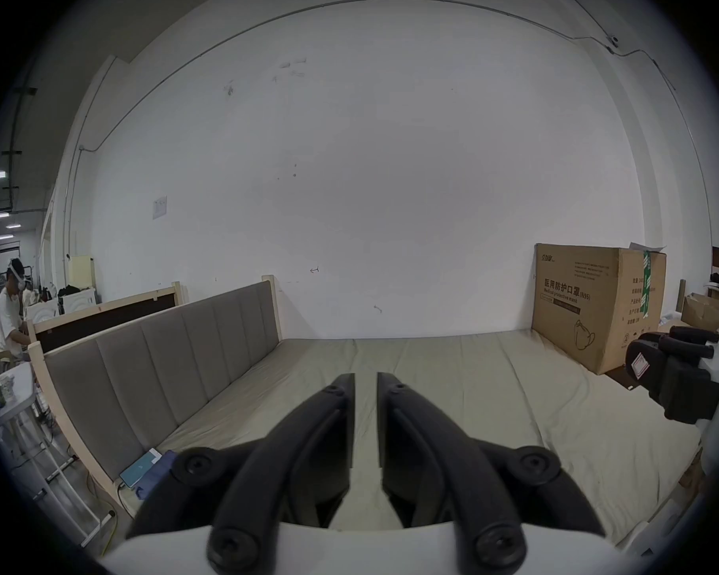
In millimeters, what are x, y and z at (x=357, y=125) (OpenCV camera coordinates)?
(-15, -882, 1023)

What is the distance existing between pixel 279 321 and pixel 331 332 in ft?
1.06

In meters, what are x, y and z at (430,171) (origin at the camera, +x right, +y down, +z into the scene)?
(0.365, -0.595, 1.024)

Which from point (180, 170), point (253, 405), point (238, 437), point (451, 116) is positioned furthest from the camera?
point (180, 170)

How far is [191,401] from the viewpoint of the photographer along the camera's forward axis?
0.56 m

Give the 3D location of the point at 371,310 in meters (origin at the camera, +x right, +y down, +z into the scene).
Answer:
(0.063, 0.122, 1.194)

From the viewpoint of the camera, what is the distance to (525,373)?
0.67 m

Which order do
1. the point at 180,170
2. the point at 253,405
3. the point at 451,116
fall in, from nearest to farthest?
the point at 253,405 < the point at 451,116 < the point at 180,170

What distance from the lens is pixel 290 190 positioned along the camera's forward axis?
1136mm

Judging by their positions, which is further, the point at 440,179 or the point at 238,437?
the point at 440,179

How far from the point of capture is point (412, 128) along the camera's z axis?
989 mm

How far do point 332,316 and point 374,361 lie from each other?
1.280 feet

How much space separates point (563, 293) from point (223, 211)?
1.95m

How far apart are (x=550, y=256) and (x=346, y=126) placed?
1.29m

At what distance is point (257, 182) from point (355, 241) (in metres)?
0.69

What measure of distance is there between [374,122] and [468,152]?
1.749 ft

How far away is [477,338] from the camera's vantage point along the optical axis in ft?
3.47

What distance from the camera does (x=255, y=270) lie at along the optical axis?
4.076ft

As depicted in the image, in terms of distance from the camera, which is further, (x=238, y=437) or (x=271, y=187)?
(x=271, y=187)

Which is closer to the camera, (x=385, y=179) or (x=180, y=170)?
(x=385, y=179)

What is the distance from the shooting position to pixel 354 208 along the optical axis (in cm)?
111.1

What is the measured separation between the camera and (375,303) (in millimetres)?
1184

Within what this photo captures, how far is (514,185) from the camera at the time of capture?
38.02 inches
